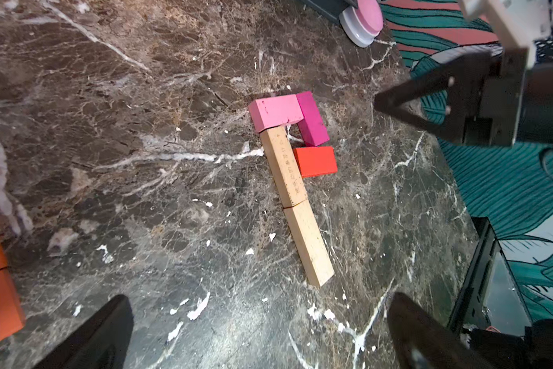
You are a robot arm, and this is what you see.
The off-center distance of the pink block at (312, 126) from the gripper centerline is 63 mm to the right.
Projected onto the approach axis, the distance from the fingertips to the red block at (317, 162) comes to 194 mm.
The tan block at (301, 221) sits 169 mm from the gripper's fingertips.
Measured left/right from the fingertips, the red block at (317, 162) sits 66 mm to the right.
